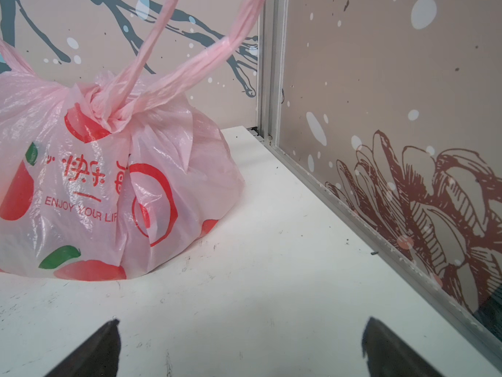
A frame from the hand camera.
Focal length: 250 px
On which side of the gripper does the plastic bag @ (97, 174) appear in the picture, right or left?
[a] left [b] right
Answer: a
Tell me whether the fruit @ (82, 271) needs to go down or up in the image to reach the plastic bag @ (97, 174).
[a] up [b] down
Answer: a
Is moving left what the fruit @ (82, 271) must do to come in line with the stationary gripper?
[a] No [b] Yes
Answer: a
